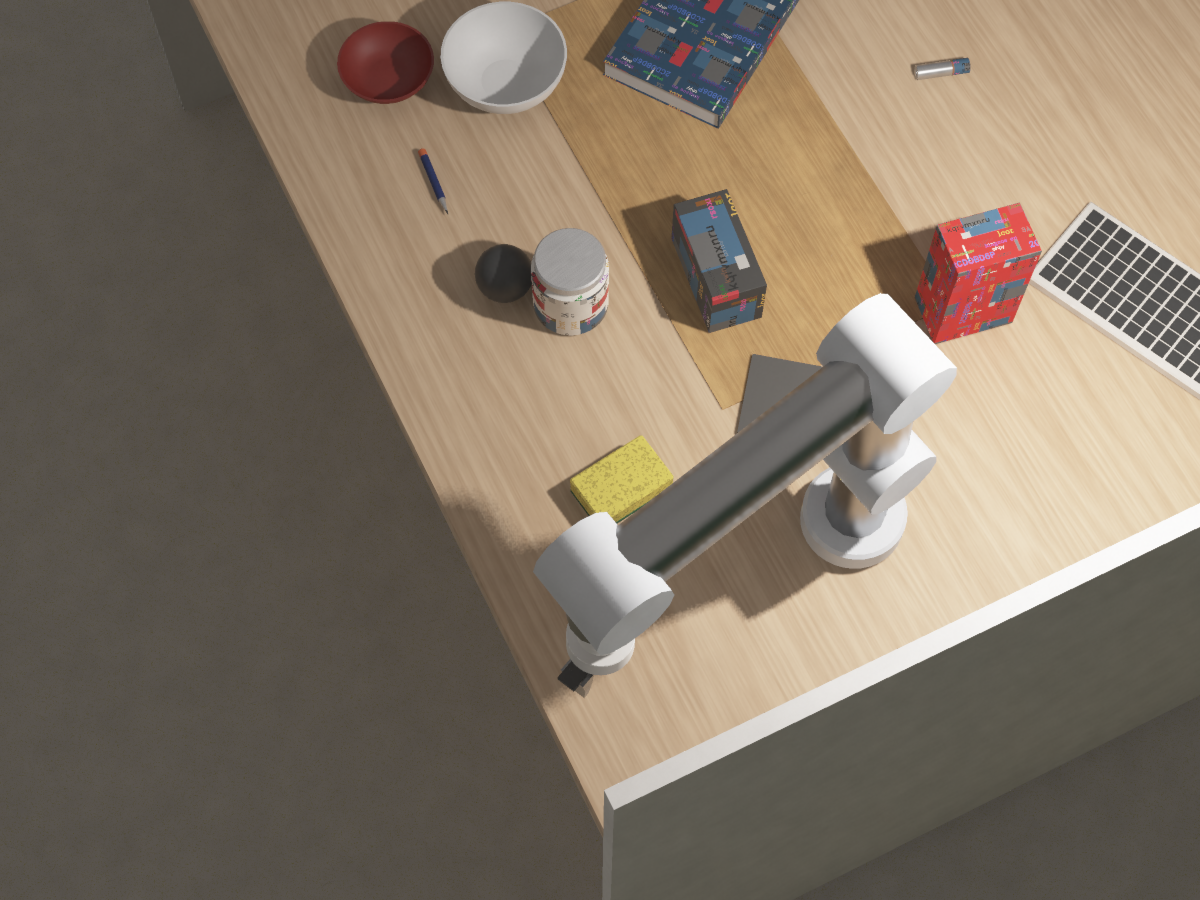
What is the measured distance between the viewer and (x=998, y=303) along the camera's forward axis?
2.187 meters

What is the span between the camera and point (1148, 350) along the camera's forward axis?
2.220 m

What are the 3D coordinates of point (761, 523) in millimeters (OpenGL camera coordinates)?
(176, -80, -2149)

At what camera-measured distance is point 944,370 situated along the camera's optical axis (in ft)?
5.665

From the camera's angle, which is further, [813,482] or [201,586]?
[201,586]

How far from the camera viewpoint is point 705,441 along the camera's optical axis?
2.189 meters

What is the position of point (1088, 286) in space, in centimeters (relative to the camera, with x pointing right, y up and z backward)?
(55.7, 18.6, -225.0)

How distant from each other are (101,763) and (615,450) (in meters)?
1.072

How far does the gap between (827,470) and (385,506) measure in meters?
1.028

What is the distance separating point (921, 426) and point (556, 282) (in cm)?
43.7

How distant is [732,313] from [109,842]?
1234 millimetres

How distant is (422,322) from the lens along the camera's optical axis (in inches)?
88.53

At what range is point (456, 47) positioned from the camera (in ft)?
7.749

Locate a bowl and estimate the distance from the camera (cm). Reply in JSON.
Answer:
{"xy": [504, 57], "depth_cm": 238.9}

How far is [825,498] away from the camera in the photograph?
2123mm

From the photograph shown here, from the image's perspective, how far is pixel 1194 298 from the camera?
2.244 meters

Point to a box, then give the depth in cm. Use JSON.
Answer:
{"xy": [977, 272], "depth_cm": 209.7}

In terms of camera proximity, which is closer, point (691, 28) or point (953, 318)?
point (953, 318)
